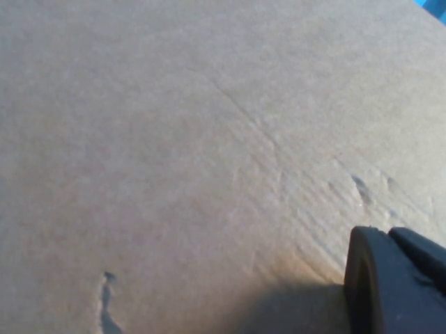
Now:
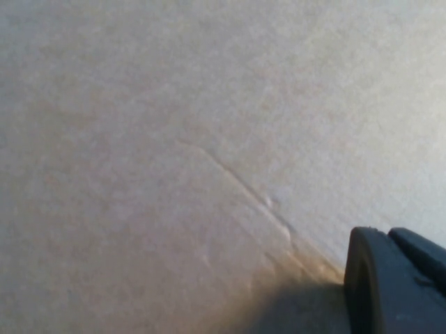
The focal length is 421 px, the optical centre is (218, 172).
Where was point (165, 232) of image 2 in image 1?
[303, 237]
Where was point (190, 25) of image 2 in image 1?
[301, 72]
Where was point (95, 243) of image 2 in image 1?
[248, 240]
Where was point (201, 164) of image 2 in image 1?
[324, 184]
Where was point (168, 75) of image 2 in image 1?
[288, 110]
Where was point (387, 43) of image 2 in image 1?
out of view
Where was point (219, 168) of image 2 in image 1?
[339, 189]
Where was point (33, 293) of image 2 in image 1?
[204, 276]
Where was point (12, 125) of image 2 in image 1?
[174, 139]
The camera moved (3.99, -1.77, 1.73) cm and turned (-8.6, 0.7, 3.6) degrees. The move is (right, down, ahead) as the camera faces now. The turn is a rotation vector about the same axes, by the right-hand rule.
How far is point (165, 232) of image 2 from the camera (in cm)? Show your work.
Match in image 1: (303, 237)
Lens distortion: small
Corrected for the turn = (303, 237) rotated by (8.6, -0.7, -3.6) degrees = (299, 168)
Parallax in x = 299 - 165 = 134 px
Pixels from centre = 299 - 218 = 81 px
Depth = (focal length * move right - pixels from centre * move ahead) / parallax = (421 * 3.99 - 81 * 1.73) / 134 = (1679.79 - 140.13) / 134 = 1539.66 / 134 = 11.5 cm
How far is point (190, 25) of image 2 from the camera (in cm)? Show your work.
Match in image 1: (301, 72)
Lens distortion: small
Corrected for the turn = (301, 72) rotated by (8.6, -0.7, -3.6) degrees = (291, -3)
Parallax in x = 291 - 190 = 101 px
Pixels from centre = 291 - 218 = 73 px
Depth = (focal length * move right - pixels from centre * move ahead) / parallax = (421 * 3.99 - 73 * 1.73) / 101 = (1679.79 - 126.29) / 101 = 1553.5 / 101 = 15.4 cm
